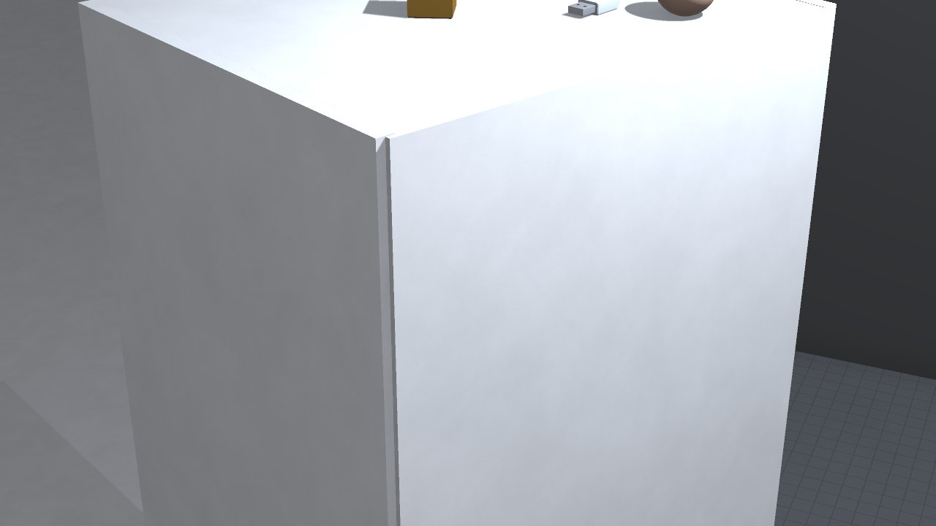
(1) Depth of the spot at (187, 218) from the viewer, in millimeters? Tell me briefly.
Solution: The estimated depth of the spot at (187, 218) from the camera is 850 mm.
(2) Depth of the plug at (593, 6) from the viewer, in millimeters? Tell me briefly.
Solution: The estimated depth of the plug at (593, 6) from the camera is 852 mm.
(3) Depth of the spot at (716, 516) from the viewer, in millimeters? Tell me briefly.
Solution: The estimated depth of the spot at (716, 516) from the camera is 990 mm.
(4) Depth of the spot at (397, 169) from the viewer, in millimeters? Tell me briefly.
Solution: The estimated depth of the spot at (397, 169) from the camera is 677 mm.
(5) Depth of the spot at (762, 489) from the viewer, in millimeters? Tell me briefly.
Solution: The estimated depth of the spot at (762, 489) from the camera is 1020 mm.
(6) Depth of the spot at (784, 492) from the viewer, in millimeters? Tell me briefly.
Solution: The estimated depth of the spot at (784, 492) from the camera is 1268 mm.
(7) How far is the spot at (150, 498) from me, looking through this camera, in millimeters? Tell me briefly.
Solution: From the viewpoint of this photo, the spot at (150, 498) is 1038 mm away.
